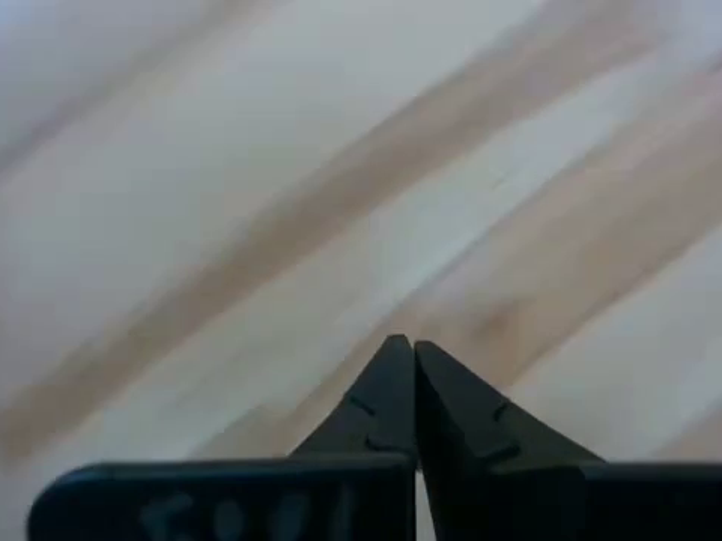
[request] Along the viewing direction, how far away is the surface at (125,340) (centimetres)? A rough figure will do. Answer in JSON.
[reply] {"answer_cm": 14}
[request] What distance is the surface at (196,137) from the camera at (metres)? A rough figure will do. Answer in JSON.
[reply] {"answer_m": 0.14}
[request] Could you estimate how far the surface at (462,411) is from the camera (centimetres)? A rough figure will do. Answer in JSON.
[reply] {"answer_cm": 7}
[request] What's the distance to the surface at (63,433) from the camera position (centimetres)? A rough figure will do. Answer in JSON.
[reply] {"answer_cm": 14}
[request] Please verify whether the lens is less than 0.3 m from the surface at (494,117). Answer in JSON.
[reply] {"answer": true}
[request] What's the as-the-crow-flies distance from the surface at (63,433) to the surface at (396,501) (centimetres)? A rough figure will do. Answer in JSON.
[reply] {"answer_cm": 13}
